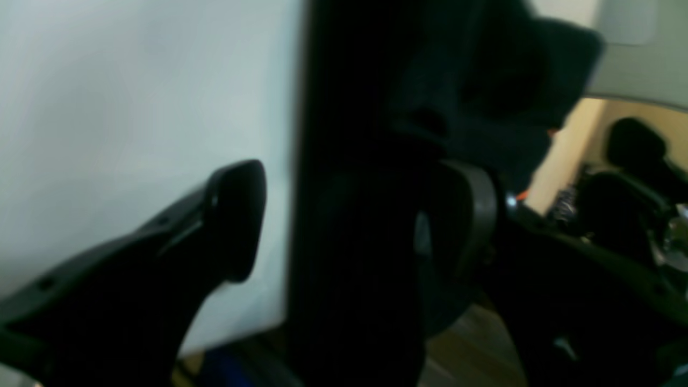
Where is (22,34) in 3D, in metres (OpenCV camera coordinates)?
(-0.070, -0.035, 0.060)

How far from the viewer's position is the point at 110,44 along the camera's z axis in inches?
2.79

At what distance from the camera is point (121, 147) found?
3.12 inches

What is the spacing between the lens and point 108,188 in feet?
0.264

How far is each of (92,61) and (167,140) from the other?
25 millimetres

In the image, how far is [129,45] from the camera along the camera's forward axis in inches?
2.89

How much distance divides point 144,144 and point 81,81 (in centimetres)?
2.0

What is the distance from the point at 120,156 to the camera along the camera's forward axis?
8.0cm

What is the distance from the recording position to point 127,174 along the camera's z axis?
8.2 centimetres

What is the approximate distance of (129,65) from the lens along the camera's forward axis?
7.5 cm

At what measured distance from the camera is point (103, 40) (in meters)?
0.070

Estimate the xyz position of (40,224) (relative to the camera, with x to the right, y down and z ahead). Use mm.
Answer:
(-78, 7, 72)

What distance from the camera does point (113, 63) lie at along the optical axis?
0.237 ft

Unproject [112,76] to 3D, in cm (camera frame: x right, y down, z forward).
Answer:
(-6.0, -3.0, 7.3)
